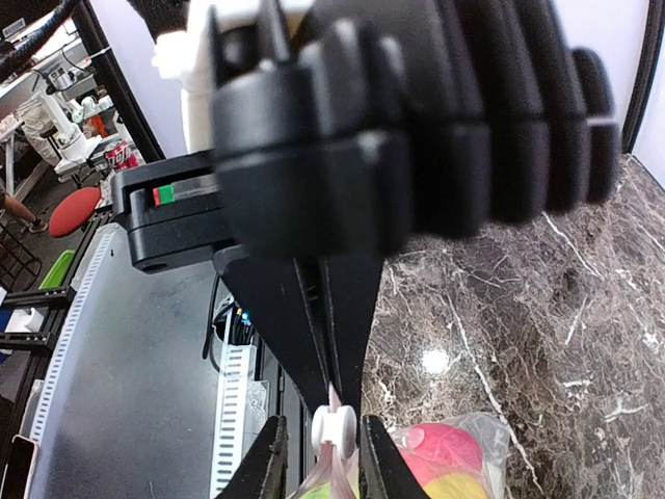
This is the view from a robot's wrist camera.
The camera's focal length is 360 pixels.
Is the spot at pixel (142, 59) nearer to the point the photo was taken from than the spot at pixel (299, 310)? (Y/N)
N

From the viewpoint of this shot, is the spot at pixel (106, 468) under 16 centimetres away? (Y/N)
N

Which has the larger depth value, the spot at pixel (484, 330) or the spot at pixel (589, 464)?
The spot at pixel (484, 330)

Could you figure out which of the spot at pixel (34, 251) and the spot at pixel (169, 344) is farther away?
The spot at pixel (34, 251)

